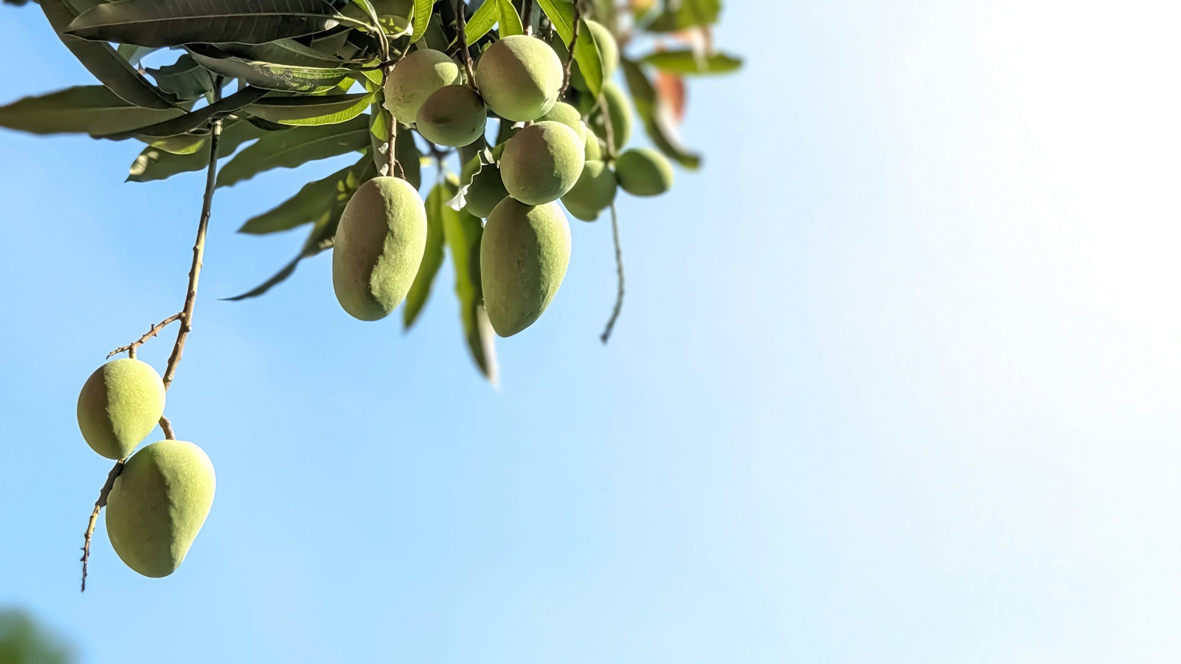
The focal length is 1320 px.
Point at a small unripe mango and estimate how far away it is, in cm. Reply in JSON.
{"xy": [378, 247], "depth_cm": 76.3}
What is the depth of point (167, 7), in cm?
74.0
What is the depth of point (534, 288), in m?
0.790
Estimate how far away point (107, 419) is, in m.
0.775
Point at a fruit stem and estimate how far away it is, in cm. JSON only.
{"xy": [617, 272], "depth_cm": 94.8}
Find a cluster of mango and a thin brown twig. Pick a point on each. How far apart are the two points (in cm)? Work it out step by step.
Cluster of mango: pixel (500, 183), depth ≈ 83.7 cm
Thin brown twig: pixel (181, 335), depth ≈ 79.3 cm
Difference across the image ≈ 21.2 cm
Depth difference = 83.7 - 79.3 = 4.4 cm
Total distance = √(difference across the image² + depth difference²) = √(21.2² + 4.4²) = 21.7 cm
